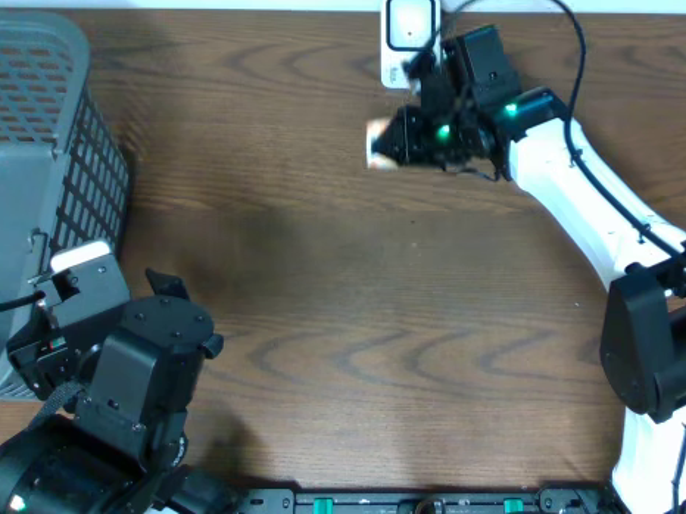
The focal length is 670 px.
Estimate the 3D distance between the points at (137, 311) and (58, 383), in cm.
14.1
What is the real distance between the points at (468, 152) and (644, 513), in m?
0.405
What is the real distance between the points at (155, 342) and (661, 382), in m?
0.362
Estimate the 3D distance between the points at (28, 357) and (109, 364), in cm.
15.3
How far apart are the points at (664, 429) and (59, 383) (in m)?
0.484
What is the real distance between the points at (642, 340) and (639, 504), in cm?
26.0
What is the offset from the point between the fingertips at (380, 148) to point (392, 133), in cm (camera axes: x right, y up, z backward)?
1.5, 1.2, 3.7
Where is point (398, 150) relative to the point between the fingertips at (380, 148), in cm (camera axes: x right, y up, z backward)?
2.1, -1.6, 8.5
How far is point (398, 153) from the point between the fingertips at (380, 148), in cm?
9.0
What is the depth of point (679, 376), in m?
0.506
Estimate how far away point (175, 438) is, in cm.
46.2
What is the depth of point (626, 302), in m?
0.473
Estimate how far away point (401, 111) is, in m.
0.748
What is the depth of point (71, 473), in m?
0.393
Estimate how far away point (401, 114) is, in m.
0.748
